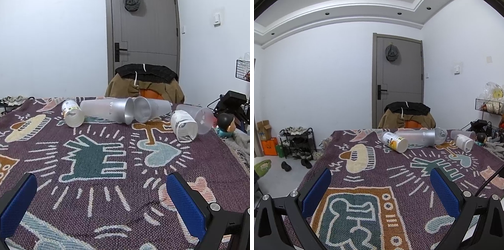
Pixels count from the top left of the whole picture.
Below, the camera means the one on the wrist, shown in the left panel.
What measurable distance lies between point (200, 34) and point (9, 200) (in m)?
1.569

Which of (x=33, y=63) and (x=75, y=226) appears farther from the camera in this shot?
(x=33, y=63)

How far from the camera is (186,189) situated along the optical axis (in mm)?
88

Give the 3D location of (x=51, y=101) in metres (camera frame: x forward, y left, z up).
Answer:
(0.625, 0.323, 0.107)

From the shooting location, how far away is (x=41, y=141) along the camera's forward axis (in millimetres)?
377

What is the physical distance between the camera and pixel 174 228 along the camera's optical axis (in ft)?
0.581

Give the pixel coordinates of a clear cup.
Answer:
[200, 118]

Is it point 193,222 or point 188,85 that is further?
point 188,85

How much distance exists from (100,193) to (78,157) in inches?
4.60

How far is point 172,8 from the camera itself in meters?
1.441

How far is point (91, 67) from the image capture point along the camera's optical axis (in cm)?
174.5

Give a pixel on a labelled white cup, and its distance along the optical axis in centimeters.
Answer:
(72, 113), 44.1 centimeters

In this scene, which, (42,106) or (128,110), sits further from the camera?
(42,106)

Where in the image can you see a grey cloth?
(249, 150)

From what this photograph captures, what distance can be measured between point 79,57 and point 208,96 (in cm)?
146.9

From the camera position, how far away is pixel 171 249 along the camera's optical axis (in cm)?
14.5

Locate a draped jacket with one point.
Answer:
[145,81]

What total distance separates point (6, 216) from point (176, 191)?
0.351ft

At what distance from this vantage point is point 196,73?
53.33 inches

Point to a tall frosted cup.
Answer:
(108,110)

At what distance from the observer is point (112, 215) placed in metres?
0.202

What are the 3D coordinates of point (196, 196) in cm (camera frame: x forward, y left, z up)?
(8.0, -4.5, -4.2)
